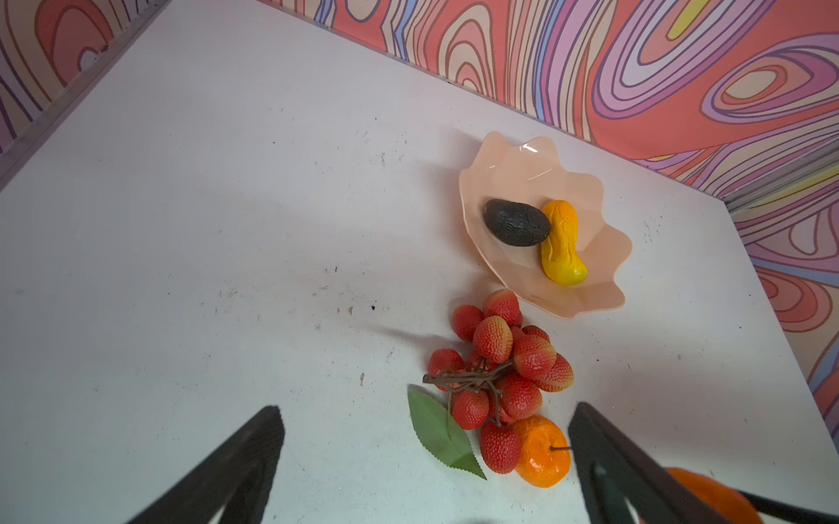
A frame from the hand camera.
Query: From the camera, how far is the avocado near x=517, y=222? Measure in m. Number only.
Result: 0.373
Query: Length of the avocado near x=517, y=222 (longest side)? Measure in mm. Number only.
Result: 87
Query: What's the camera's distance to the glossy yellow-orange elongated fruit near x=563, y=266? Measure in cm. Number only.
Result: 37.1
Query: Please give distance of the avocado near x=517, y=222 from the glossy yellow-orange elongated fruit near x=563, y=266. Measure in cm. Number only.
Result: 7.8
